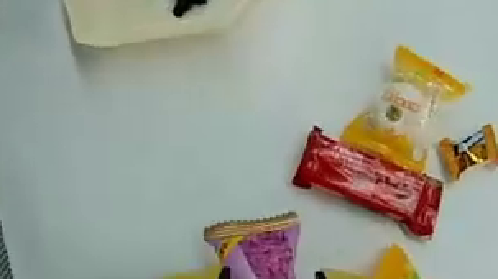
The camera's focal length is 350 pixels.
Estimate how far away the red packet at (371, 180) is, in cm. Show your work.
Real size ≈ 2.9 cm
Endpoints: (361, 206), (381, 157)
Size in the image = sqrt((381 - 361)^2 + (206 - 157)^2) = 53 px
Distance = focal length * real size / size in the image = 350 * 2.9 / 53 = 19.2 cm
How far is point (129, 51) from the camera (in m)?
0.248
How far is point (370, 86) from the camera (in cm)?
22.0
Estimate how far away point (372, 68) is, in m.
0.227
